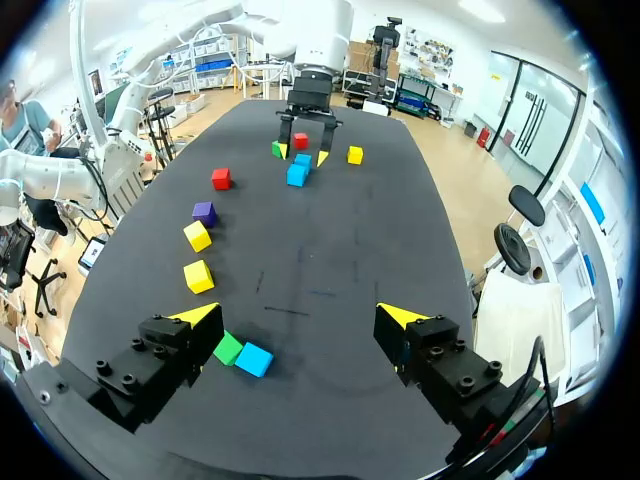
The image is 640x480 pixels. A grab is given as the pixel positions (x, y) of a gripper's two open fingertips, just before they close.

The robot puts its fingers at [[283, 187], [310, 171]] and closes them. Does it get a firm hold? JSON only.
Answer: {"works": false, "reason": "finger_hits_object"}

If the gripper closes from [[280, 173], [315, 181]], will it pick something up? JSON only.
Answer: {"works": true}

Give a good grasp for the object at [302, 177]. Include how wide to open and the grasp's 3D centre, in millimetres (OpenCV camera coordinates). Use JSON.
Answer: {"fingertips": [[282, 172], [315, 180]], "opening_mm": 68, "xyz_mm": [-15, -113, 414]}

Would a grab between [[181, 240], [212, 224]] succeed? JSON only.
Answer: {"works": false, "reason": "blocked"}

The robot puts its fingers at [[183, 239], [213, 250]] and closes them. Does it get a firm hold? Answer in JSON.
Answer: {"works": true}

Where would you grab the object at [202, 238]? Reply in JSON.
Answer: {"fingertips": [[186, 248], [213, 232]]}

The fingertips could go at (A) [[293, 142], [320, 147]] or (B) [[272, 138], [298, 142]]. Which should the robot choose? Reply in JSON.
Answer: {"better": "B", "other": "misses"}

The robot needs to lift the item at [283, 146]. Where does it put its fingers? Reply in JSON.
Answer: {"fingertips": [[275, 136], [293, 145]]}

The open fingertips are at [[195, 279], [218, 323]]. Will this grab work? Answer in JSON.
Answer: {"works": false, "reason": "finger_hits_object"}

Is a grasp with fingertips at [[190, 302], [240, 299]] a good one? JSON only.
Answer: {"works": false, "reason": "slips"}

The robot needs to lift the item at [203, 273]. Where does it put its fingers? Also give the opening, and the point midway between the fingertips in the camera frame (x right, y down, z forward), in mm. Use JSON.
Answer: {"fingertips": [[186, 287], [218, 274]], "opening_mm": 53, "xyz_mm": [-144, 67, 263]}

